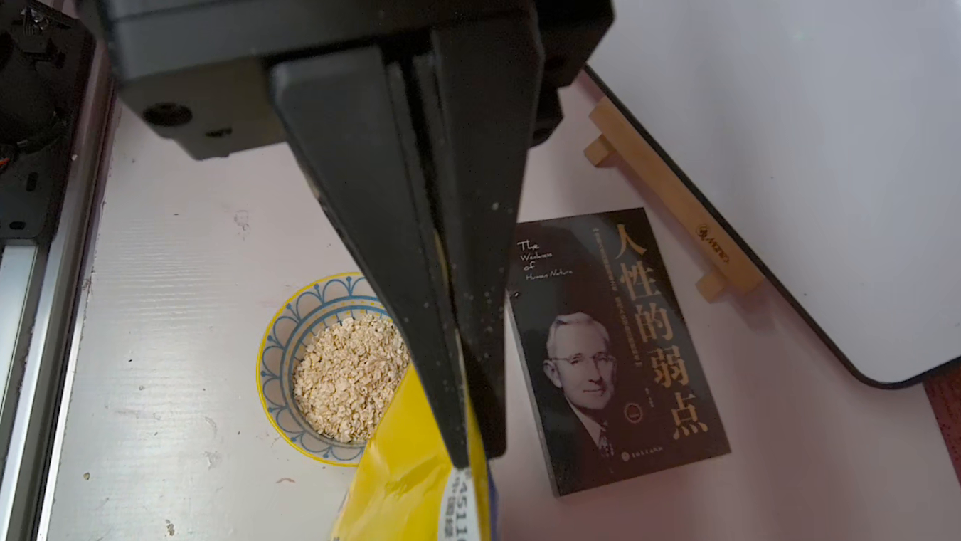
- If the robot was trying to centre the dark book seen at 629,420, did its aim overshoot to the left?
- yes
- If the left and right halves of the photo were swapped, would the part of the whiteboard seen at 885,82 end up in the right half?
- no
